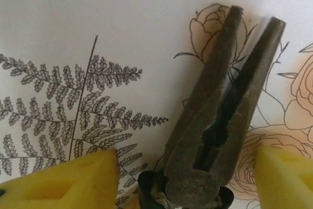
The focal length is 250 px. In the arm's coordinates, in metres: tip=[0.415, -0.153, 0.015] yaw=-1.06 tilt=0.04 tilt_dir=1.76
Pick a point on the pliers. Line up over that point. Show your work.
Pliers: pixel (228, 106)
Going straight down, the gripper lands at: (187, 160)
Offset right in the picture ≈ 0.014 m
Offset up in the picture ≈ 0.030 m
Picture right, in the arm's axes = (cos(yaw), sin(yaw)) = (cos(-1.06), sin(-1.06)) = (0.489, -0.872)
Picture up, in the arm's axes = (-sin(yaw), cos(yaw)) = (0.872, 0.489)
Move = offset right * picture right + offset up * picture up = 0.014 * (0.489, -0.872) + 0.030 * (0.872, 0.489) = (0.033, 0.002) m
Target = tip + move = (0.415, -0.153) + (0.033, 0.002) = (0.448, -0.151) m
Distance to move = sqrt(0.033^2 + 0.002^2) = 0.033 m
Already lined up (within 0.02 m)? 0.033 >= 0.02, so no
